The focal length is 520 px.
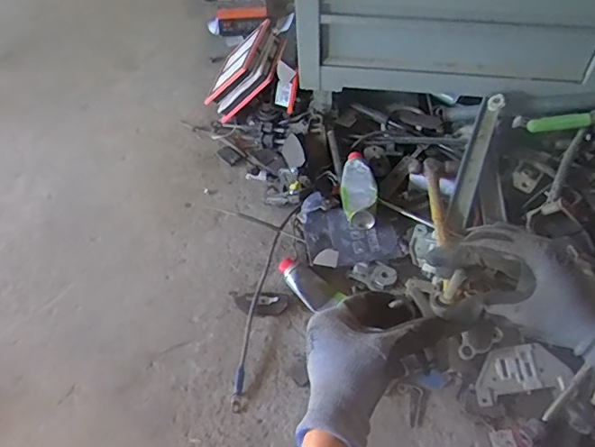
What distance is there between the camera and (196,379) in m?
0.985

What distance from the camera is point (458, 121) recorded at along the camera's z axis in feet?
4.064

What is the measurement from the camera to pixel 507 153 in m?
1.139

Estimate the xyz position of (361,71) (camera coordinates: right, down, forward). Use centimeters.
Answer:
(15.1, -35.5, 121.4)

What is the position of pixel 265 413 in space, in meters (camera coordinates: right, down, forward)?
(-0.058, 0.345, 0.944)

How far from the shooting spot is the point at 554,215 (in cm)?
100.8

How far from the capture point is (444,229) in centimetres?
104.7

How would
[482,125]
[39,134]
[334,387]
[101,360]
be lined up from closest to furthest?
[334,387] → [101,360] → [482,125] → [39,134]

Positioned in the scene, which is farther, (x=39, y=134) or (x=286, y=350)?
(x=39, y=134)

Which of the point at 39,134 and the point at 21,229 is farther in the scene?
the point at 39,134

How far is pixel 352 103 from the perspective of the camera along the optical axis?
1269mm

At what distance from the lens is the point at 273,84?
1.250 meters

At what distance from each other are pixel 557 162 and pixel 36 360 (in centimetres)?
112.1

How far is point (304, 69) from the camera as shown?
1.221 metres

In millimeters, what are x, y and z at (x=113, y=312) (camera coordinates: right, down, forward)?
(-380, 183, 1070)

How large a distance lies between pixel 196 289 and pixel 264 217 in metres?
0.220

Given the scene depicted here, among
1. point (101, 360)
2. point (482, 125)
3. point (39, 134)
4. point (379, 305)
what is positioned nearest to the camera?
point (379, 305)

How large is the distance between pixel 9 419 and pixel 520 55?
1238mm

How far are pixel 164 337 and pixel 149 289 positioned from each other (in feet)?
0.393

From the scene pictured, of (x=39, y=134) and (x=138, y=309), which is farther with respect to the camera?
(x=39, y=134)

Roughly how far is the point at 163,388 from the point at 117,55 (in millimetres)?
1050

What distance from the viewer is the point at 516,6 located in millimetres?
1013

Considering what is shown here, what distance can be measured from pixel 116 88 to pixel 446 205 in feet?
3.265
